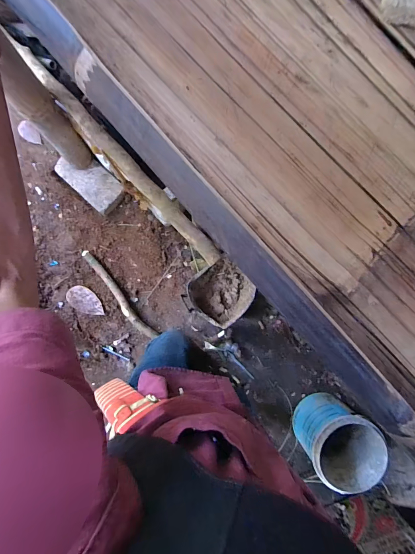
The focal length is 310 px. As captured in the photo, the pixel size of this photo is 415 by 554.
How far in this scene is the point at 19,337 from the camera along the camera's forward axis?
20.4 cm

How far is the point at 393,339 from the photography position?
0.978 ft

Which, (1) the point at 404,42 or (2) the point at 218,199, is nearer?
(2) the point at 218,199

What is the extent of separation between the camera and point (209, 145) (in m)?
0.288

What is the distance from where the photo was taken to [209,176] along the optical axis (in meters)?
0.291

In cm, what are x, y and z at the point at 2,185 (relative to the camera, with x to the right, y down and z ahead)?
(-19.8, -8.9, 29.9)

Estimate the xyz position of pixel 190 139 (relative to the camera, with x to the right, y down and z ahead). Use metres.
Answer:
(-0.015, -0.128, 0.288)

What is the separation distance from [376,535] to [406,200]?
908 millimetres

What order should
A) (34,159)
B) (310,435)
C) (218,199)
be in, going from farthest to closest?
(34,159) > (310,435) > (218,199)

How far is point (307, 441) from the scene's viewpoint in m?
0.836

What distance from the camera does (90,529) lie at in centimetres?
13.2

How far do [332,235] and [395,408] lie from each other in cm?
16.5

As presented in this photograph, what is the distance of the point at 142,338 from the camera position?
3.122ft

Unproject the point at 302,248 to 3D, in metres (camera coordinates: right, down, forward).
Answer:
(0.090, -0.027, 0.293)

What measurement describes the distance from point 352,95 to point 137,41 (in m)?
0.214

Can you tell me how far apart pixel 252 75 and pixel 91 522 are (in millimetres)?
356

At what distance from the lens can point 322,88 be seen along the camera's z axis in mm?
301

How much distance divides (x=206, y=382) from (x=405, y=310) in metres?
0.413

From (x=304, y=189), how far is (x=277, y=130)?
63 millimetres

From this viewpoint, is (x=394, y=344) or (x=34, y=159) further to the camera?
(x=34, y=159)

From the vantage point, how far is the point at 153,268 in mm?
964

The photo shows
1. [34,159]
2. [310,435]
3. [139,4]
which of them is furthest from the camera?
[34,159]

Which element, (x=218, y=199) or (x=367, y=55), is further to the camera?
(x=367, y=55)
